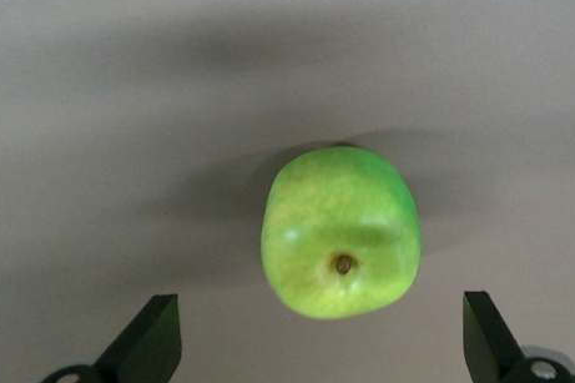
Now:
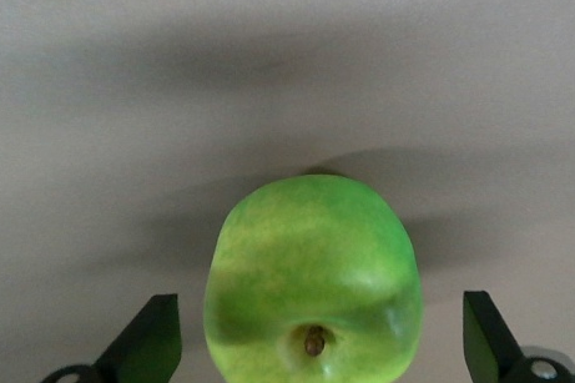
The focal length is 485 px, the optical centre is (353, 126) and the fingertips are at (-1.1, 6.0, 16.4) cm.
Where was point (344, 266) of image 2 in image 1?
[368, 209]
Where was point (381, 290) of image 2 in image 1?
[392, 227]
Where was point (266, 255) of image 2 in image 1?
[312, 200]
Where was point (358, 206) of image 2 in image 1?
[377, 169]
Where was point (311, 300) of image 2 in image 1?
[343, 232]
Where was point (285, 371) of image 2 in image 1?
[321, 285]
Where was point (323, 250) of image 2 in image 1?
[353, 197]
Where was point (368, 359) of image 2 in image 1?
[381, 278]
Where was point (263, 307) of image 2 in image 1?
[310, 236]
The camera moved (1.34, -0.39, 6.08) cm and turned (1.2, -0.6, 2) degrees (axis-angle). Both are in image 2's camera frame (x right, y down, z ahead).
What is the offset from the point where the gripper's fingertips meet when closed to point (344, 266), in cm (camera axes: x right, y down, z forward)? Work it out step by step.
Match in image 1: (368, 209)
Lens distortion: small
With the camera's turn undone = (368, 209) rotated by (-1.2, 0.6, -2) degrees = (376, 219)
Disparity in y = 219 − 266 = -47 px
Pixels from centre = 219 − 126 = 93 px
Depth = (focal length × move down − pixels from centre × move ahead) ÷ disparity = (485 × (-0.39) − 93 × 6.08) ÷ (-47) = (-189.15 − 565.44) ÷ (-47) = -754.59 ÷ (-47) = 16.1 cm
Right of the camera = (x − centre x) × depth ÷ focal length = (344 − 353) × 16.1 ÷ 485 = -0.3 cm
Down from the camera = (y − centre y) × depth ÷ focal length = (266 − 126) × 16.1 ÷ 485 = 4.6 cm
Offset = (right, down, depth) − fingertips = (-0.3, 4.6, 16.1) − (-1.1, 6.0, 16.4) = (0.8, -1.4, -0.3) cm
Would the fingertips close on that exact spot? maybe
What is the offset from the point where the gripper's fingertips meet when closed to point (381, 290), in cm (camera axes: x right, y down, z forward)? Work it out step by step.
Match in image 1: (392, 227)
Lens distortion: small
With the camera's turn undone = (392, 227) rotated by (-1.2, 0.6, -2) degrees = (401, 236)
Disparity in y = 236 − 290 = -54 px
Pixels from centre = 236 − 126 = 110 px
Depth = (focal length × move down − pixels from centre × move ahead) ÷ disparity = (485 × (-0.39) − 110 × 6.08) ÷ (-54) = (-189.15 − 668.8) ÷ (-54) = -857.95 ÷ (-54) = 15.9 cm
Right of the camera = (x − centre x) × depth ÷ focal length = (381 − 353) × 15.9 ÷ 485 = 0.9 cm
Down from the camera = (y − centre y) × depth ÷ focal length = (290 − 126) × 15.9 ÷ 485 = 5.4 cm
Offset = (right, down, depth) − fingertips = (0.9, 5.4, 15.9) − (-1.1, 6.0, 16.4) = (2.0, -0.6, -0.5) cm
Would the fingertips close on that exact spot? yes
